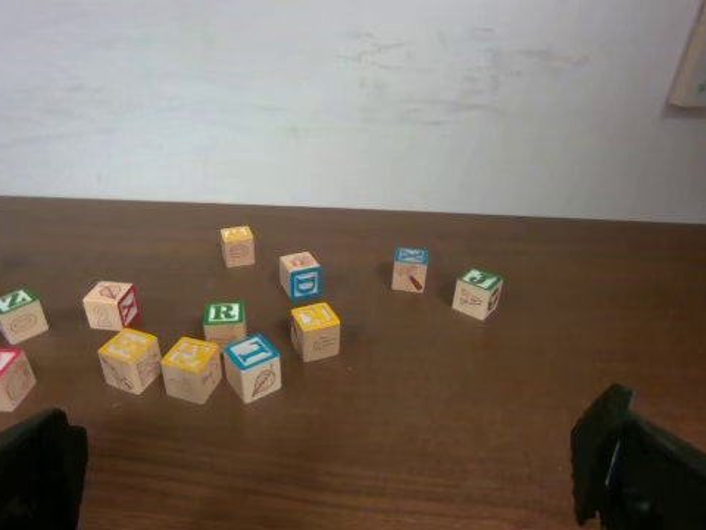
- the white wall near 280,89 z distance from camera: 23 inches
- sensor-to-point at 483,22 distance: 21 inches
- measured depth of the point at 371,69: 22 inches
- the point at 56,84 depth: 22 inches
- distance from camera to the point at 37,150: 24 inches
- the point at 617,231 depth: 25 inches
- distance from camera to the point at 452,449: 12 inches
